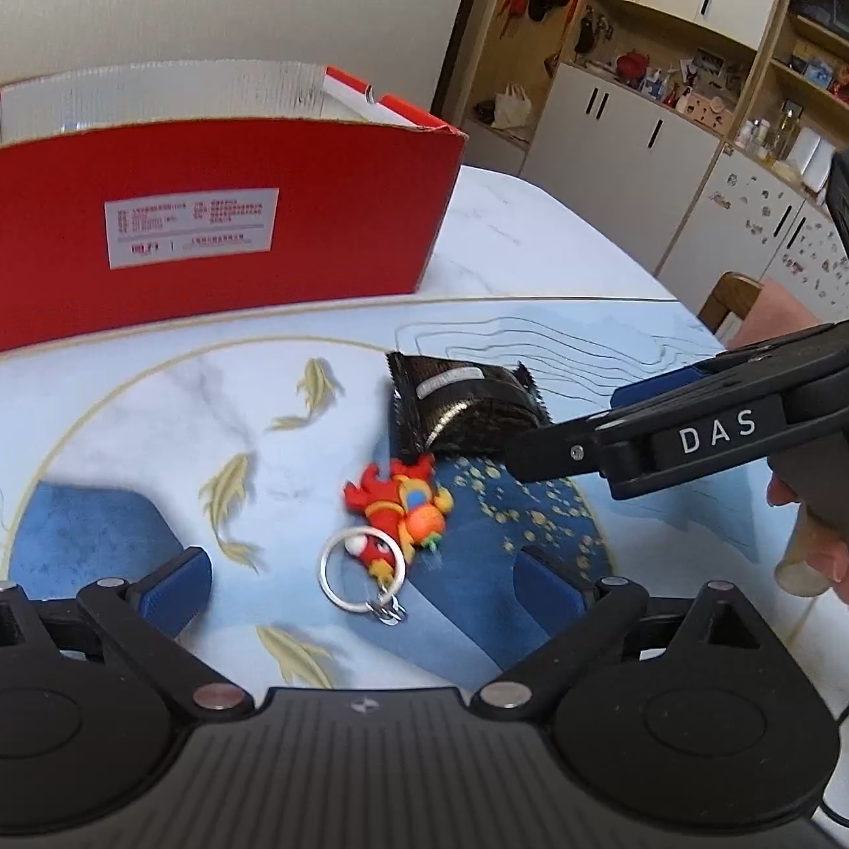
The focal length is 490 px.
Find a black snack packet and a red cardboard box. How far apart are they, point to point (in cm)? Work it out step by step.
Black snack packet: at (460, 405), depth ≈ 19.6 cm
Red cardboard box: at (173, 262), depth ≈ 21.0 cm
Offset in the image plane ≈ 14.7 cm
Depth offset = 21.0 - 19.6 = 1.4 cm
Distance = √(offset in the image plane² + depth offset²) = √(14.7² + 1.4²) = 14.8 cm
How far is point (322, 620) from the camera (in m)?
0.156
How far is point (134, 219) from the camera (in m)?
0.183
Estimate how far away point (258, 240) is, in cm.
22.1
